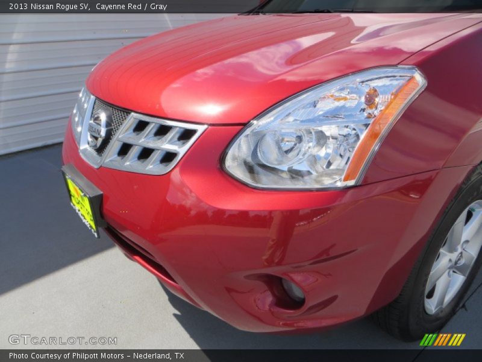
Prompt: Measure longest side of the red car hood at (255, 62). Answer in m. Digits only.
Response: 1.31

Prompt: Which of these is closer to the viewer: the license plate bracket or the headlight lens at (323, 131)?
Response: headlight lens

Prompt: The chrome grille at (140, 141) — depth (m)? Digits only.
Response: 1.98

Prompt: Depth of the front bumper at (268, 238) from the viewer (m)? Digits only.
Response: 1.76

